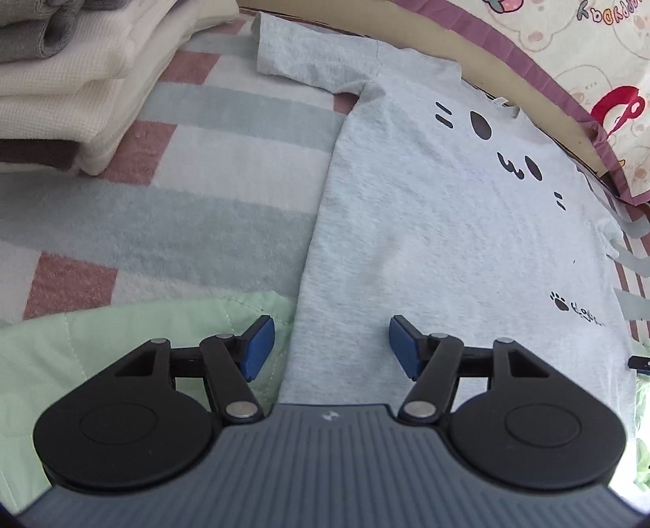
[request] Which of the two, the light grey T-shirt at 439,228 or the striped blanket at 171,211, is further from the camera?
[reply] the light grey T-shirt
[request] I need to know which of the padded purple-trimmed cushion at 561,81 and the spot at 503,191 is farther from the camera.
[reply] the padded purple-trimmed cushion at 561,81
[request] Distance between the padded purple-trimmed cushion at 561,81 and the light grey T-shirt at 439,228 please
[reply] around 53.8 cm
[request] Is the gap between the camera and the spot at 393,14 smaller than 22 cm? Yes or no?
[reply] no
